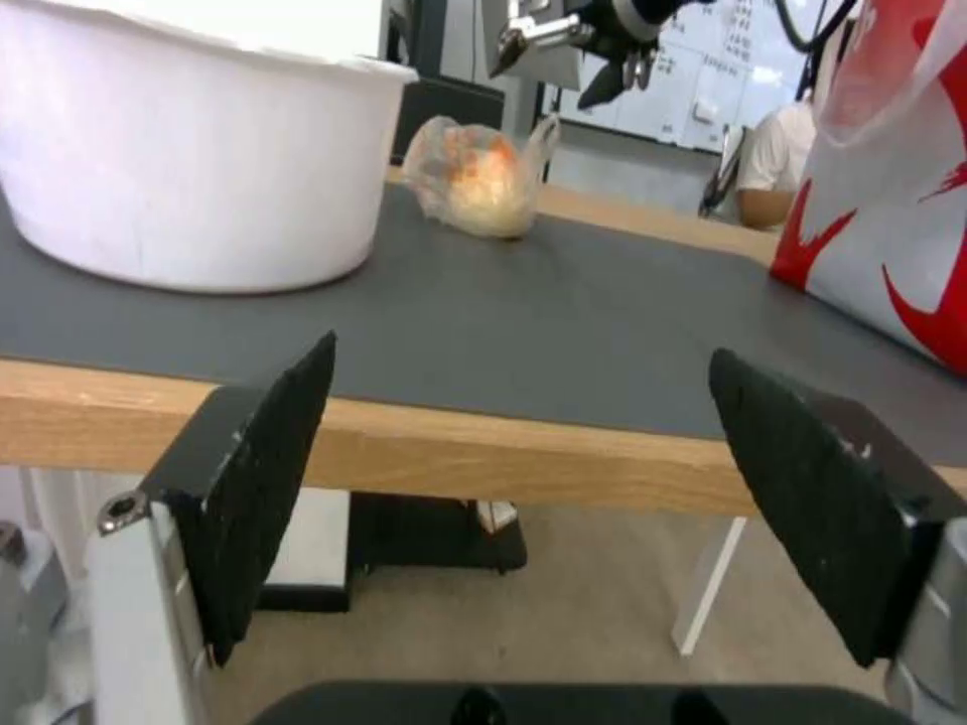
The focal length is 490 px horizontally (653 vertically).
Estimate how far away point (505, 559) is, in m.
1.245
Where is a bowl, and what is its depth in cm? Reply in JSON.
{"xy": [190, 152], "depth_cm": 20.6}
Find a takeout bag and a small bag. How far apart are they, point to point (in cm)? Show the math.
Takeout bag: at (886, 200), depth ≈ 42.1 cm
Small bag: at (478, 185), depth ≈ 41.4 cm
Difference in the image plane ≈ 35.4 cm
Depth difference = 42.1 - 41.4 = 0.7 cm
Straight-line distance = sqrt(difference in the image plane^2 + depth difference^2) = sqrt(35.4^2 + 0.7^2) = 35.4 cm
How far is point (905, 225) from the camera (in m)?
0.409
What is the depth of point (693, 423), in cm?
24.5
